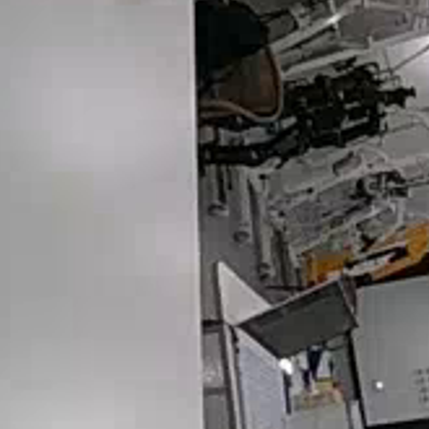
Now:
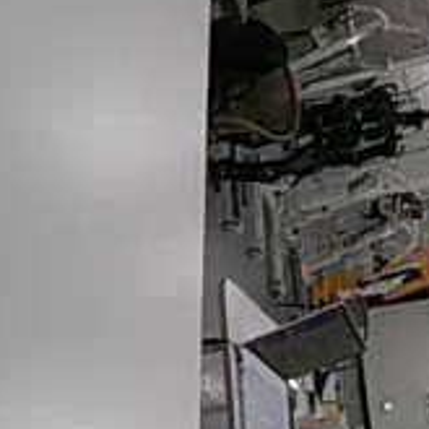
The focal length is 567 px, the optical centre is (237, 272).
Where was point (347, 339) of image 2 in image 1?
[339, 316]
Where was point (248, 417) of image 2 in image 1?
[246, 395]
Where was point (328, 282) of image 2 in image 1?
[317, 263]
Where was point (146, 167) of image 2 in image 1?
[141, 149]
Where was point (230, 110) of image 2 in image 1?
[213, 94]
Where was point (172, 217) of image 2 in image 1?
[167, 198]
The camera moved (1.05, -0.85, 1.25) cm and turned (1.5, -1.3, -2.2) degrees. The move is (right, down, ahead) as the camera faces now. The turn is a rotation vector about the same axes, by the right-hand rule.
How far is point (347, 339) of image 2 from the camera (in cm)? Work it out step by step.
Match in image 1: (339, 316)
Lens distortion: small
With the camera's turn undone = (339, 316) rotated by (-1.5, 1.3, 2.2) degrees = (351, 335)
Disparity in x = 351 - 347 = 4 px, too small to triangulate
Estimated depth ≈ 128.7 cm
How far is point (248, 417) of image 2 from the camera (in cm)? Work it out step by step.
Match in image 1: (246, 395)
Lens distortion: small
With the camera's turn undone = (246, 395) rotated by (-1.5, 1.3, 2.2) degrees = (254, 411)
Disparity in x = 254 - 248 = 6 px, too small to triangulate
Estimated depth ≈ 112.1 cm
